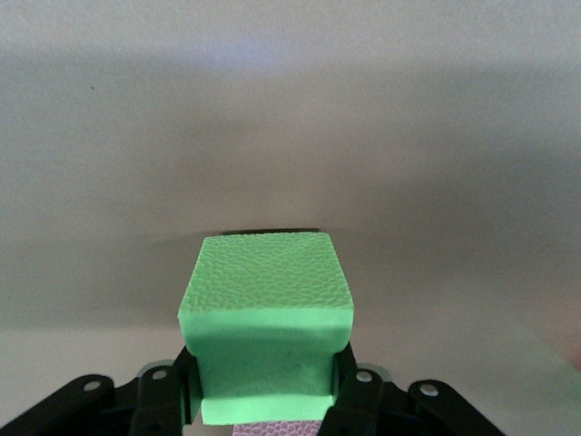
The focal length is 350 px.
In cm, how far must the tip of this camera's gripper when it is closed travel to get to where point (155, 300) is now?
7.6

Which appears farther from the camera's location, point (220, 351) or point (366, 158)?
point (366, 158)

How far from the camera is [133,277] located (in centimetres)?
18.8

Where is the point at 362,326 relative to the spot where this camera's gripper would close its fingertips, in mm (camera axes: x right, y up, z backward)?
(52, -1, -49)

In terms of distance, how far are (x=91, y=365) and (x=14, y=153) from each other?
138mm

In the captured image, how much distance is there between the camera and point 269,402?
138 mm

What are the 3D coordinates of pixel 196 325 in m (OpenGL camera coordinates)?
(-0.033, -0.035, -0.120)

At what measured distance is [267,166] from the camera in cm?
16.1

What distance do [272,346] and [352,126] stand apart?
0.316 ft

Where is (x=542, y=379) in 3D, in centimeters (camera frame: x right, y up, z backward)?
(17.7, -11.1, -24.7)

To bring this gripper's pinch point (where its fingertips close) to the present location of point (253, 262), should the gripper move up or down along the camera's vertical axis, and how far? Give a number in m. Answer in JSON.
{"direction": "up", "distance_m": 0.045}

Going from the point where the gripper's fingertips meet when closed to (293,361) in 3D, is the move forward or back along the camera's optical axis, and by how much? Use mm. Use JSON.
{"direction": "back", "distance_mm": 35}

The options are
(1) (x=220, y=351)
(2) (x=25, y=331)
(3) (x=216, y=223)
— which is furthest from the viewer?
(2) (x=25, y=331)

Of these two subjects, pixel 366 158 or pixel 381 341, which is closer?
pixel 366 158

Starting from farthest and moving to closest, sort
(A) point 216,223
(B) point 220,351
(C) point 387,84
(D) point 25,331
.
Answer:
(D) point 25,331
(A) point 216,223
(C) point 387,84
(B) point 220,351

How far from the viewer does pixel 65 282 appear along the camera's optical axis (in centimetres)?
18.8

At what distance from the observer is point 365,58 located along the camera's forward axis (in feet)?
0.460

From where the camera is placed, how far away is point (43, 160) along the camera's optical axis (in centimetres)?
15.5

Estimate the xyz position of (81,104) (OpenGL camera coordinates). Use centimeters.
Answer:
(-8.8, 4.9, -14.4)

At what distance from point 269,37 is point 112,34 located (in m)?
0.060

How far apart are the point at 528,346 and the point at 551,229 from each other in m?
0.092

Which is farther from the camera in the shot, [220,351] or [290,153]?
[290,153]

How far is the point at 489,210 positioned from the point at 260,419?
0.146 metres

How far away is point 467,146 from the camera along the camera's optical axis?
160mm

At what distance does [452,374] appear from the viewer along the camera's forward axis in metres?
0.240

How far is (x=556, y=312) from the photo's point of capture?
215 mm

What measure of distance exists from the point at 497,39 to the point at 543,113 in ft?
0.136
